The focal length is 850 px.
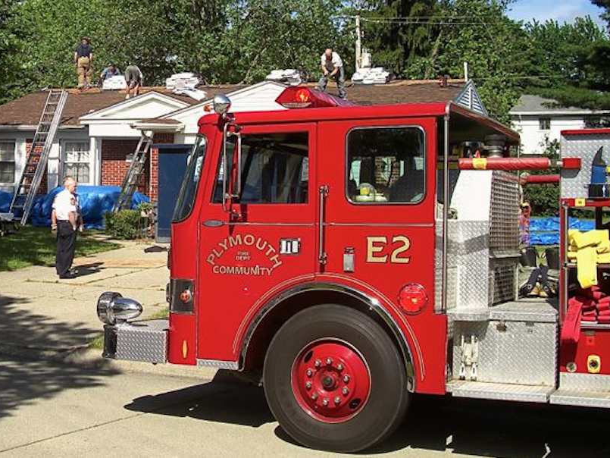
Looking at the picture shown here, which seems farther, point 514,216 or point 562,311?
point 514,216

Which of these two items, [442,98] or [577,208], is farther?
[442,98]

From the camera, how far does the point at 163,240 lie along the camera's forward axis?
63.1ft

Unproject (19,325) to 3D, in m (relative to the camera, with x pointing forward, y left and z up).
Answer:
(10.72, 3.60, -1.22)

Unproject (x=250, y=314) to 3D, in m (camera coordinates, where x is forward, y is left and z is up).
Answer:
(6.12, 0.39, -0.61)

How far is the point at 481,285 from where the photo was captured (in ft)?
19.2

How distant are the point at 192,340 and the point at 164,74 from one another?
38235mm

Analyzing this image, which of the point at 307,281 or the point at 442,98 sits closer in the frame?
the point at 307,281

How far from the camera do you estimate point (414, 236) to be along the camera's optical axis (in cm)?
565

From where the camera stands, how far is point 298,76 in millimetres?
20266

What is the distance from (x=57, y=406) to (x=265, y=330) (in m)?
2.13

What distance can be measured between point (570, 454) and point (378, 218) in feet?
7.07

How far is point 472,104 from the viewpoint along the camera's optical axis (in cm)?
1177

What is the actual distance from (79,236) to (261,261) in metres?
15.6

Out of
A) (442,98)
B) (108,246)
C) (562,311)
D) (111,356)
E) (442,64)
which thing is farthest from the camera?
(442,64)

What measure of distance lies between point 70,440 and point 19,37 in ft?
49.2

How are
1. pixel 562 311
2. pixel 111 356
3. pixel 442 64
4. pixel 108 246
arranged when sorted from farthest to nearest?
pixel 442 64 > pixel 108 246 > pixel 111 356 > pixel 562 311

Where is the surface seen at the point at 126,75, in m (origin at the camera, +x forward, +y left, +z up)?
(27.76, 5.83, 5.00)

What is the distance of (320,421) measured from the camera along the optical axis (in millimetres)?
5921

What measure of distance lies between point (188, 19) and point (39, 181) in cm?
1877

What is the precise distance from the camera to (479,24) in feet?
162

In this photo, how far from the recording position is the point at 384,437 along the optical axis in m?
5.72

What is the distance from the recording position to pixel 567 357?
17.9 ft
